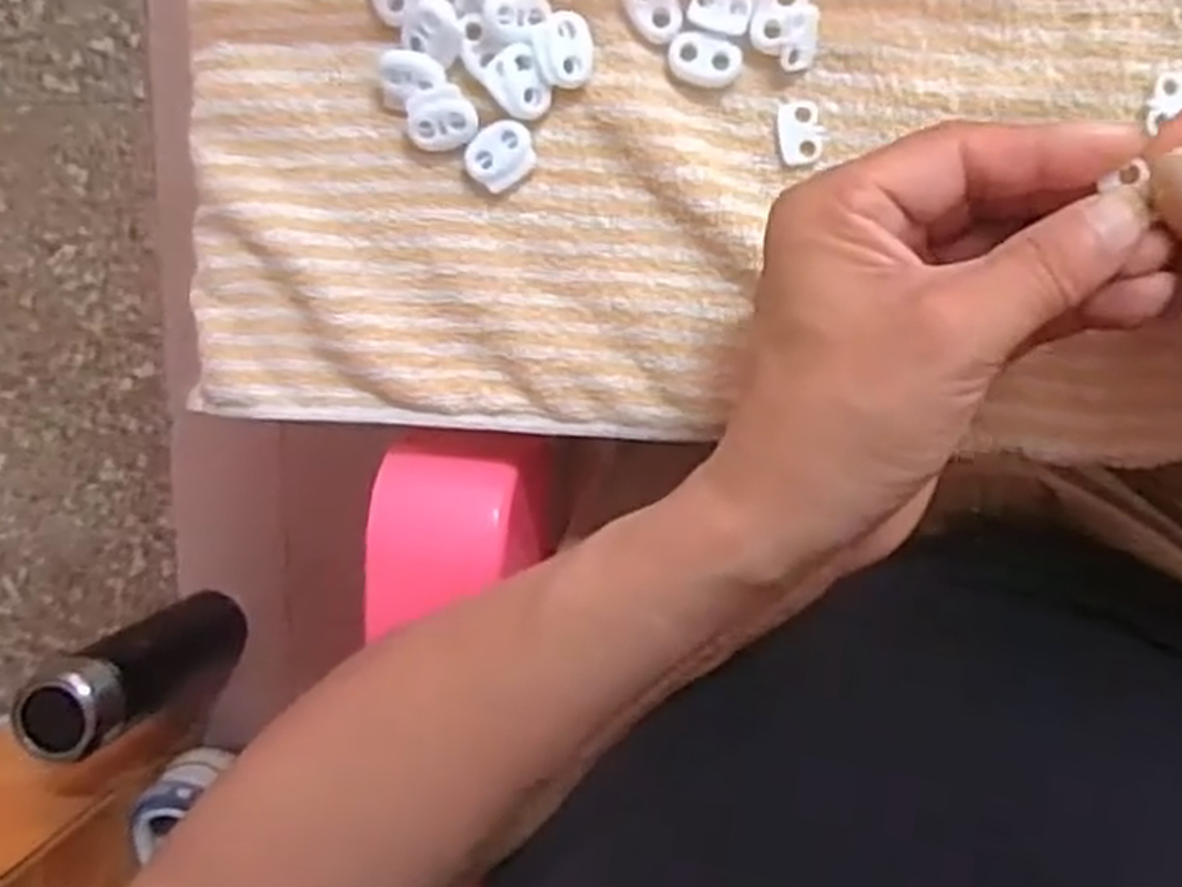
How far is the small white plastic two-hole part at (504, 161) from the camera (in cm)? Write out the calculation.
Edge pixels: (499, 120), (499, 194)
Actual size ≈ 2.3 cm
Size in pixels = 194 - 120 = 74 px
Focal length ≈ 1080 px
Distance = focal length · actual size / size in pixels = 1080 · 2.3 / 74 = 33.6 cm
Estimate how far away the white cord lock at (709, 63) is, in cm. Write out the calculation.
Edge pixels: (666, 60), (743, 60)
Actual size ≈ 2.4 cm
Size in pixels = 743 - 666 = 77 px
Distance = focal length · actual size / size in pixels = 1080 · 2.4 / 77 = 33.7 cm
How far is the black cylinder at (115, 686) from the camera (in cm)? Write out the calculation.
Edge pixels: (17, 738), (242, 608)
Actual size ≈ 18.5 cm
Size in pixels = √((242 - 17)² + (738 - 608)²) = 260 px
Distance = focal length · actual size / size in pixels = 1080 · 18.5 / 260 = 76.8 cm
